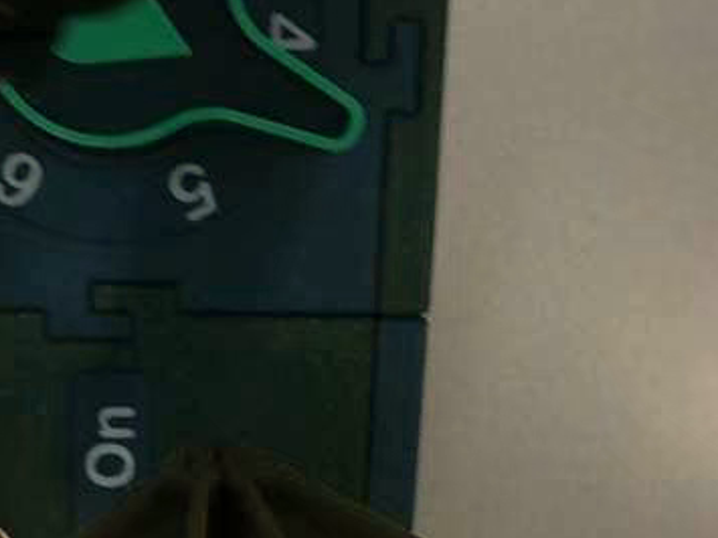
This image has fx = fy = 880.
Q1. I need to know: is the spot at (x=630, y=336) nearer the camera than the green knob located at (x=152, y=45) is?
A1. nope

